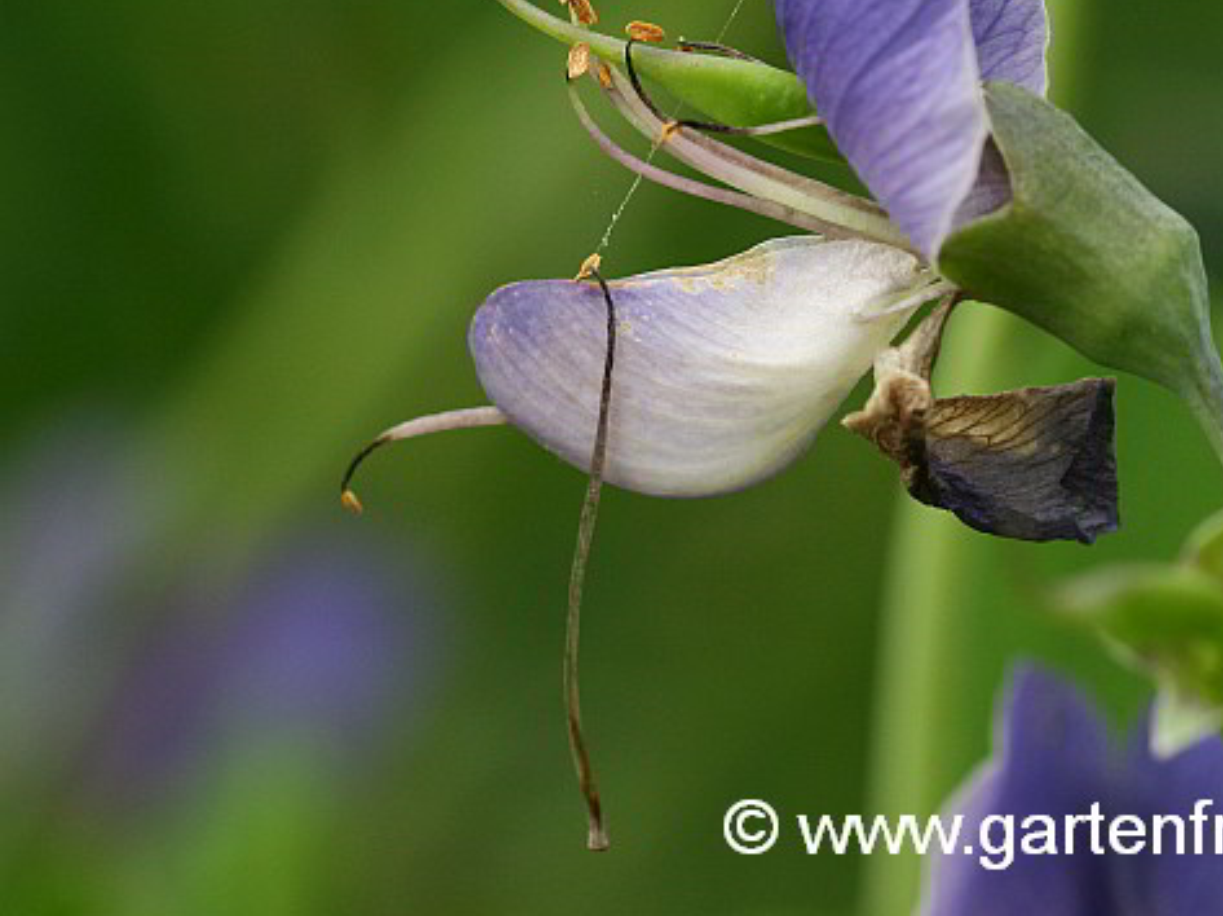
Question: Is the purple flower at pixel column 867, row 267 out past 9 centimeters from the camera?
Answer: yep

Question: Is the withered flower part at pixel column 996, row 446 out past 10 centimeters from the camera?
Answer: yep

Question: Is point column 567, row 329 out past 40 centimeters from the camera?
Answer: nope

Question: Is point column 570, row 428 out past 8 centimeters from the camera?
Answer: yep

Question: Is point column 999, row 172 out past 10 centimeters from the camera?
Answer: yep

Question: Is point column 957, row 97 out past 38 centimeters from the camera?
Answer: nope

